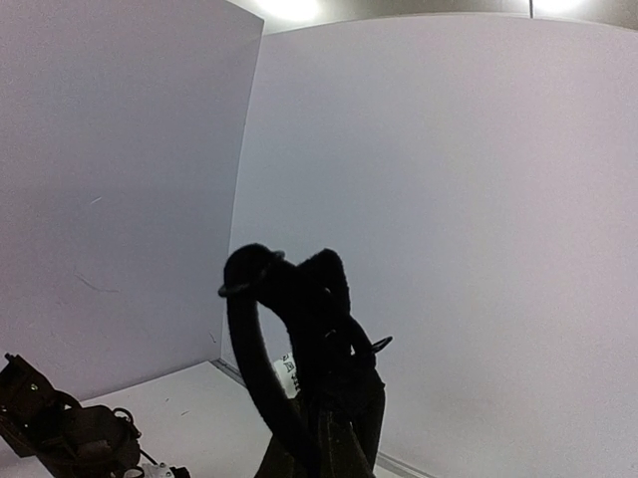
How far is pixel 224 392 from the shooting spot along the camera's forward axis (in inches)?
30.90

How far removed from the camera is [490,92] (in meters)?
0.507

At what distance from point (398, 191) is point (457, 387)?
1.279 ft

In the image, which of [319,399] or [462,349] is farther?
[462,349]

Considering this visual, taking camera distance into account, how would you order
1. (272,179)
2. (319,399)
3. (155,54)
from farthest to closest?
(272,179) > (155,54) > (319,399)

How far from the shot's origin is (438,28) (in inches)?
21.60

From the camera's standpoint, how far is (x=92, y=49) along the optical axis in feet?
1.635

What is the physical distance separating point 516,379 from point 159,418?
72.2 centimetres

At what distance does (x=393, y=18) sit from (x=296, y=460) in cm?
76.2

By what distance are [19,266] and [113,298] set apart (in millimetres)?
230

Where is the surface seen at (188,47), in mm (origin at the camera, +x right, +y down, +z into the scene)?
(-284, -444, 670)

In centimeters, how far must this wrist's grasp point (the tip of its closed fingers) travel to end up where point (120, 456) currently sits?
29.3

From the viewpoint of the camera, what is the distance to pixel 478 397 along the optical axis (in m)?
0.539

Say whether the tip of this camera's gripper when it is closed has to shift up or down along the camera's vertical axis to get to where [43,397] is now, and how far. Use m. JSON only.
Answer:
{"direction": "down", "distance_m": 0.113}

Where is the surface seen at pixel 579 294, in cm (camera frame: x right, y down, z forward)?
(43.3, 8.8, 43.6)

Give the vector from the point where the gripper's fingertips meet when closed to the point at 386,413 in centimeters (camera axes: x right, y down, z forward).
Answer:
(15.6, 31.7, 56.0)

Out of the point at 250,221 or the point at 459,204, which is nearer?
the point at 459,204

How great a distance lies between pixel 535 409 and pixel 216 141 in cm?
90.7

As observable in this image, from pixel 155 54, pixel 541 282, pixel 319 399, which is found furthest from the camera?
pixel 155 54

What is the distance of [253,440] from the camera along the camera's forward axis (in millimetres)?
632

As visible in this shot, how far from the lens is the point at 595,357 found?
0.413 metres

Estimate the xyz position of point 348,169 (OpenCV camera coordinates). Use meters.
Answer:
(0.073, -0.143, 0.687)

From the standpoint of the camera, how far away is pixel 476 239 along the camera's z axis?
0.543m

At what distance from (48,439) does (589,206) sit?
767mm

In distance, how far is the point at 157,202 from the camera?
28.22 inches

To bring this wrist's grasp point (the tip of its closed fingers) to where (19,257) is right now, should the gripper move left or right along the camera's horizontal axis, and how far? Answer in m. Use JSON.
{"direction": "left", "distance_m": 0.550}

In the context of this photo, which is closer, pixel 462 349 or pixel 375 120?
pixel 462 349
